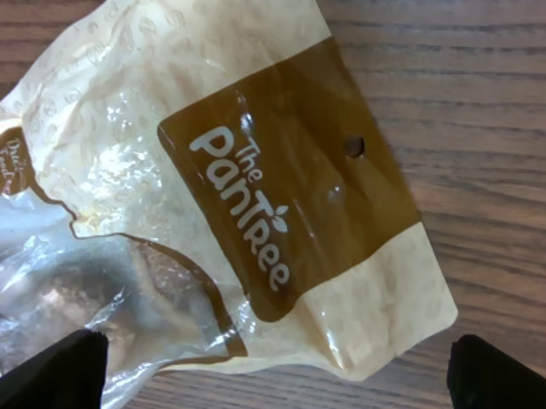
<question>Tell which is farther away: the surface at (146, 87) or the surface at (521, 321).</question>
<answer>the surface at (521, 321)</answer>
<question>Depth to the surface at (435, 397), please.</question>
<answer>0.177 m</answer>
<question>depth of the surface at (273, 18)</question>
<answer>0.134 m</answer>
